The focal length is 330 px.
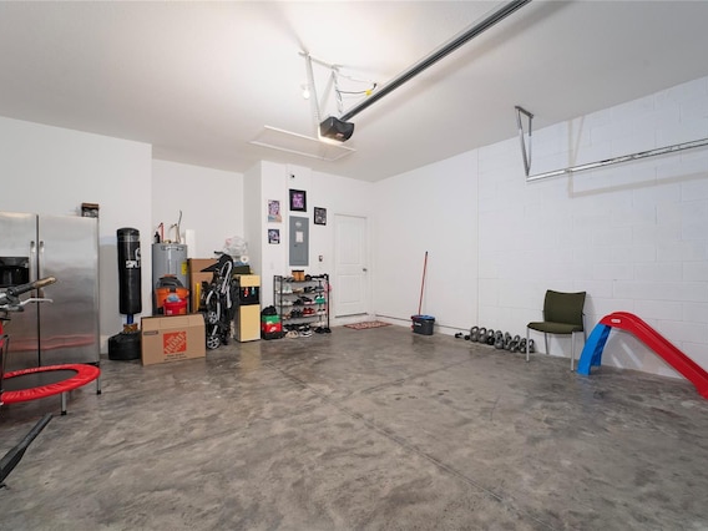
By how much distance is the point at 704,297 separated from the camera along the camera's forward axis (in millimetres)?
3246

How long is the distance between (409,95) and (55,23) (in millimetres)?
3128

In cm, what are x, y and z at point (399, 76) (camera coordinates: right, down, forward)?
(40, -166, 285)

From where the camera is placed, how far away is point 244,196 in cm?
661

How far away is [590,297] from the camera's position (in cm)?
407

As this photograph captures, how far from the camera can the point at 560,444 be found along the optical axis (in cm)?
221

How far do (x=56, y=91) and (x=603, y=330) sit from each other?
656 cm

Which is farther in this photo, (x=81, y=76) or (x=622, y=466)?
(x=81, y=76)

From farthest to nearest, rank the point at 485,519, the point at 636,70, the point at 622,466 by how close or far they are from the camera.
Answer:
the point at 636,70, the point at 622,466, the point at 485,519

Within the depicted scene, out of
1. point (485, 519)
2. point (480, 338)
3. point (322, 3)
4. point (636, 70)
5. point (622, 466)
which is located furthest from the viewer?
point (480, 338)

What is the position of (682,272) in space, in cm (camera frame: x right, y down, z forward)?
(352, 7, 339)

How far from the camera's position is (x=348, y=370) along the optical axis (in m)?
3.83

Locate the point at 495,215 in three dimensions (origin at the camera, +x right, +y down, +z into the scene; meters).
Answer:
(2.24, -0.80, 5.09)

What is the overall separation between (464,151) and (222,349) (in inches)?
197

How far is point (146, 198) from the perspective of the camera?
16.6ft

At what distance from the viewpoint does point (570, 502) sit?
1675mm

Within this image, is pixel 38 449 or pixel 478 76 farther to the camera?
pixel 478 76

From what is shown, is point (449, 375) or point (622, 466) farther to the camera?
point (449, 375)

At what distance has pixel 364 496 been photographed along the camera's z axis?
5.75 ft

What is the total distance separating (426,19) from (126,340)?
15.9 feet

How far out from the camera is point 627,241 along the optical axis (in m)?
3.77

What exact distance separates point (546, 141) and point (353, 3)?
3.40 m

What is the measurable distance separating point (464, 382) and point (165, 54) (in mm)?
4254
